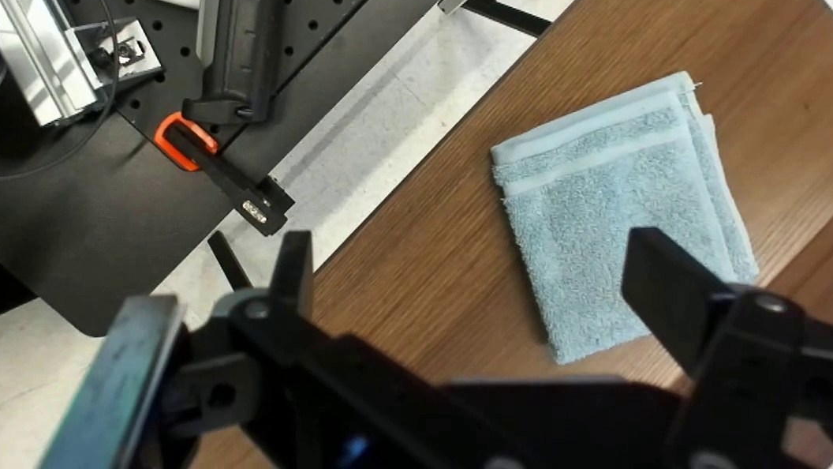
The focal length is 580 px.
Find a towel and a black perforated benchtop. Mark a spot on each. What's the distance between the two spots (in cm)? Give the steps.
Towel: pixel (604, 232), depth ~ 45.8 cm
Black perforated benchtop: pixel (375, 4), depth ~ 42.8 cm
Offset in the image plane ~ 24.9 cm
Depth offset = 45.8 - 42.8 = 3.0 cm
Total distance = sqrt(offset in the image plane**2 + depth offset**2) = sqrt(24.9**2 + 3.0**2) = 25.1 cm
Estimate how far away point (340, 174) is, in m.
1.175
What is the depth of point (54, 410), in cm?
114.6
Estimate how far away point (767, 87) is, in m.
0.472
